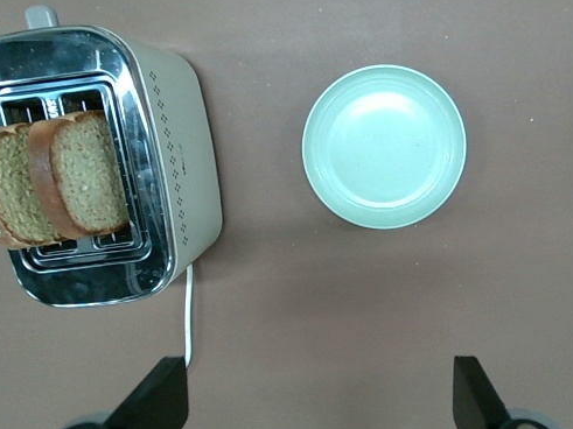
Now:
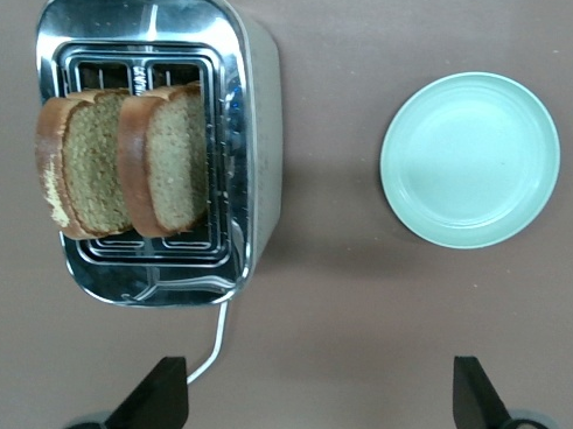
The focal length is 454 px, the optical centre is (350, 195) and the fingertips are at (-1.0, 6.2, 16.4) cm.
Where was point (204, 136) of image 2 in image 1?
[114, 149]
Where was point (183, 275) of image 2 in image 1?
[115, 272]
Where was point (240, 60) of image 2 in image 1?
[133, 80]
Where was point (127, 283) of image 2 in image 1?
[69, 286]
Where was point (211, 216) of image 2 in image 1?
[131, 216]
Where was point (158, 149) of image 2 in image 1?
[67, 162]
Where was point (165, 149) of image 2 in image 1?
[76, 162]
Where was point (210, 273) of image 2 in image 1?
[138, 267]
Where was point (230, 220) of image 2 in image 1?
[147, 218]
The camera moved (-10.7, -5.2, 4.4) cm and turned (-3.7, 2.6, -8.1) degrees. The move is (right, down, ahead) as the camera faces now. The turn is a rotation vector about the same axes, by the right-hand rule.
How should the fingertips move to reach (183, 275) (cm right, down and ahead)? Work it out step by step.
Same point in image 1: (115, 272)
Lens distortion: small
Corrected for the turn = (115, 272) rotated by (3.7, -2.6, 8.1) degrees = (83, 208)
Disparity in x = 83 - 183 = -100 px
Pixels from centre = 83 - 350 = -267 px
Depth = (focal length * move right - pixels from centre * move ahead) / disparity = (454 * (-10.7) - (-267) * 4.4) / (-100) = (-4857.8 - (-1174.8)) / (-100) = -3683 / (-100) = 36.8 cm
Right of the camera = (x - centre x) * depth / focal length = (183 - 350) * 36.8 / 454 = -13.5 cm
Down from the camera = (y - centre y) * depth / focal length = (275 - 195) * 36.8 / 454 = 6.5 cm
Offset = (right, down, depth) - fingertips = (-13.5, 6.5, 36.8) - (-1.0, 6.2, 16.4) = (-12.5, 0.3, 20.4) cm
Would closing now pinch that exact spot? no
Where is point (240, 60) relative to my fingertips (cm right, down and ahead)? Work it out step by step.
Same point in image 1: (133, 80)
Lens distortion: small
Corrected for the turn = (133, 80) rotated by (3.7, -2.6, 8.1) degrees = (124, 13)
Disparity in x = 124 - 240 = -116 px
Pixels from centre = 124 - 350 = -226 px
Depth = (focal length * move right - pixels from centre * move ahead) / disparity = (454 * (-10.7) - (-226) * 4.4) / (-116) = (-4857.8 - (-994.4)) / (-116) = -3863.4 / (-116) = 33.3 cm
Right of the camera = (x - centre x) * depth / focal length = (240 - 350) * 33.3 / 454 = -8.1 cm
Down from the camera = (y - centre y) * depth / focal length = (60 - 195) * 33.3 / 454 = -9.9 cm
Offset = (right, down, depth) - fingertips = (-8.1, -9.9, 33.3) - (-1.0, 6.2, 16.4) = (-7.1, -16.1, 16.9) cm
Would closing now pinch that exact spot? no
